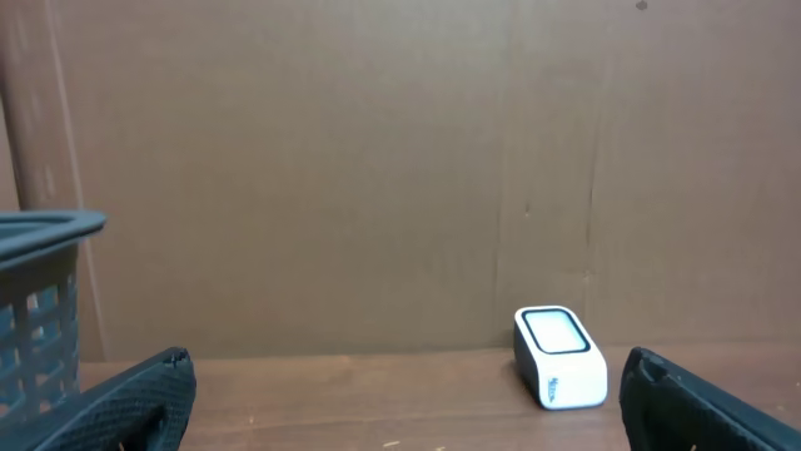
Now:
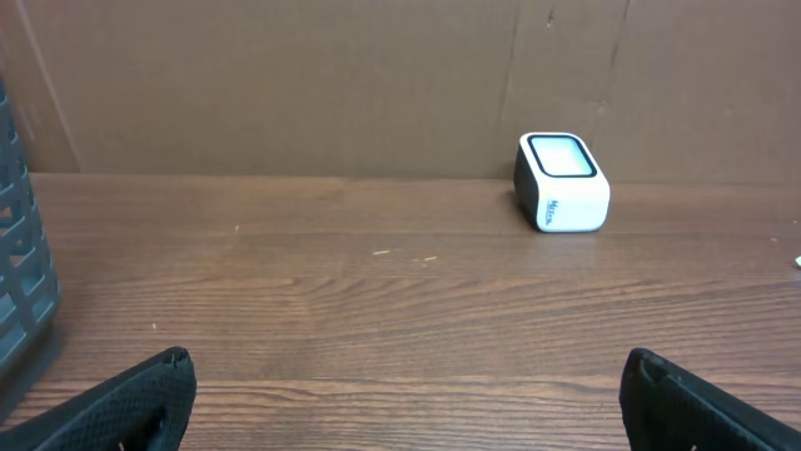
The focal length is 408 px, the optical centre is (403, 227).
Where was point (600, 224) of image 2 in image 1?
[602, 399]
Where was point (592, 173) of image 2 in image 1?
[586, 347]
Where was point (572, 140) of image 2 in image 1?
[563, 313]
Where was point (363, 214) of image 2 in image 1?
[373, 398]
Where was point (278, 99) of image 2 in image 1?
[294, 286]
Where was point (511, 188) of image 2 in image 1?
[512, 359]
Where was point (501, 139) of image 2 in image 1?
[498, 310]
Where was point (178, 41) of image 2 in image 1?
[210, 243]
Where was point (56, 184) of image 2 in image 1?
[82, 376]
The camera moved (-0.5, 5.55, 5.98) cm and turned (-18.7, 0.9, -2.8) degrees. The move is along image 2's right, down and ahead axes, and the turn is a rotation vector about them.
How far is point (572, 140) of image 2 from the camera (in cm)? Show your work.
Match in image 1: (563, 313)
Lens distortion: small
Without the rotation = (563, 313) rotated by (18.7, -0.9, 2.8) degrees = (552, 186)
Parallax in y = 186 − 140 = 46 px
Pixels from centre = 186 − 227 = -41 px
Depth = (focal length × move down − pixels from centre × move ahead) ÷ parallax = (408 × 5.55 − (-41) × 5.98) ÷ 46 = (2264.4 − (-245.18)) ÷ 46 = 2509.58 ÷ 46 = 54.6 cm
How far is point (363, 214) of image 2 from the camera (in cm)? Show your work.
Match in image 1: (373, 398)
Lens distortion: small
Without the rotation = (373, 398) rotated by (18.7, -0.9, 2.8) degrees = (364, 254)
Parallax in y = 254 − 214 = 40 px
Pixels from centre = 254 − 227 = 27 px
Depth = (focal length × move down − pixels from centre × move ahead) ÷ parallax = (408 × 5.55 − 27 × 5.98) ÷ 40 = (2264.4 − 161.46) ÷ 40 = 2102.94 ÷ 40 = 52.6 cm
